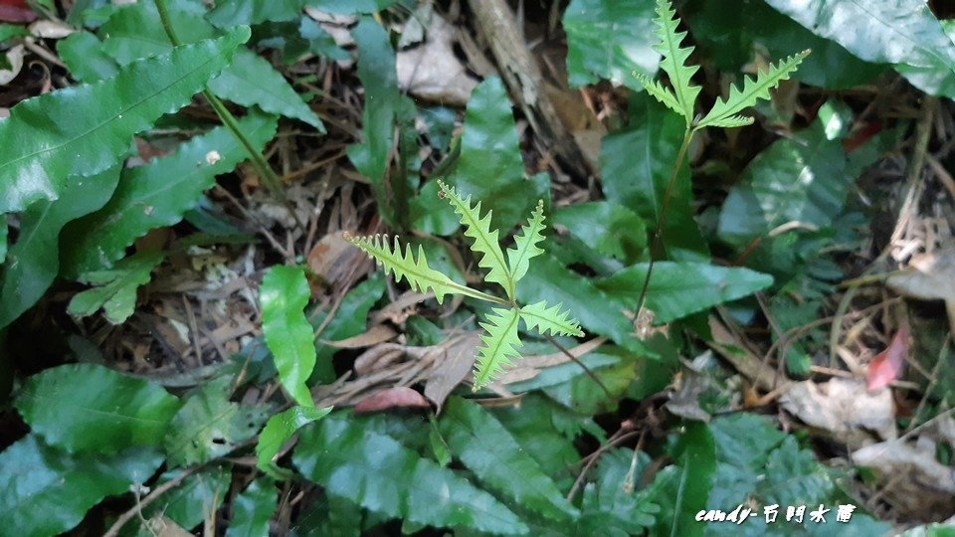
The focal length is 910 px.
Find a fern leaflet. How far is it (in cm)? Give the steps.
Pixel: (412, 268)
Edges: (346, 237), (499, 300)
Apparent span = √((499 − 346)² + (300 − 237)²) = 165 px
Real span ≈ 5.5 cm
Depth = focal length × real span ÷ apparent span = 910 × 5.5 ÷ 165 = 30.3 cm
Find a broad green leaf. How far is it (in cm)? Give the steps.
Pixel: (156, 195)
Edges: (61, 270), (268, 115)
Apparent span = √((268 − 61)² + (270 − 115)²) = 259 px
Real span ≈ 12.0 cm
Depth = focal length × real span ÷ apparent span = 910 × 12.0 ÷ 259 = 42.2 cm
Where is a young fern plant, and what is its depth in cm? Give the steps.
Pixel: (496, 272)
Edges: (349, 237), (578, 336)
Apparent span = √((578 − 349)² + (336 − 237)²) = 249 px
Real span ≈ 8.5 cm
Depth = focal length × real span ÷ apparent span = 910 × 8.5 ÷ 249 = 31.1 cm
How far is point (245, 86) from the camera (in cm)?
44.7
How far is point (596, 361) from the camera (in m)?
0.456
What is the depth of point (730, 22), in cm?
46.7
